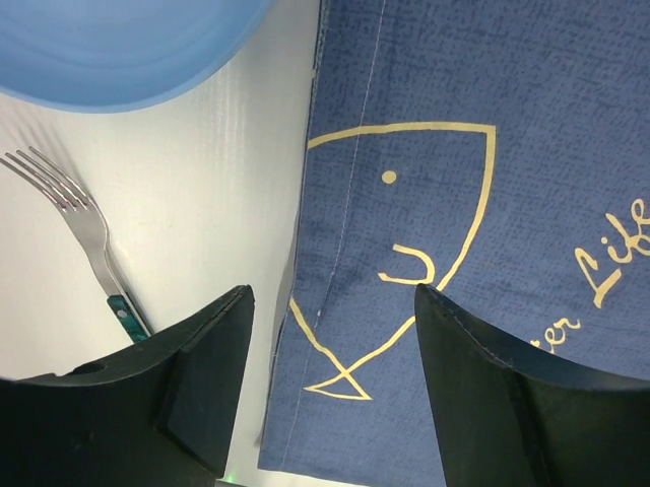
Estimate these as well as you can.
### Would the fork at (x=73, y=202) sit on the right once the photo is rotated through 180 degrees?
yes

### With a left-right mirroring error, which side of the gripper would the fork at (x=73, y=202) show up on in the camera image, right or left?
right

